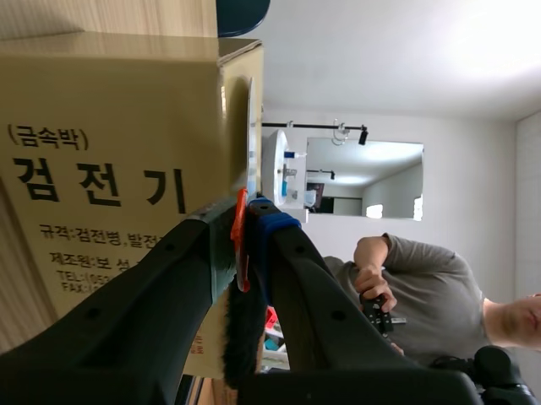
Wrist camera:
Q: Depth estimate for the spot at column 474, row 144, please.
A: 2.38 m
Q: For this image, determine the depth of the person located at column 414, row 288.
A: 0.95 m
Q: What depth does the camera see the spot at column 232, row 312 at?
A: 0.16 m
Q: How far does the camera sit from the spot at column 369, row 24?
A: 1.46 m
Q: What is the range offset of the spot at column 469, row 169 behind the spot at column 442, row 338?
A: 1.47 m
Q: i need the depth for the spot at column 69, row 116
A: 0.12 m
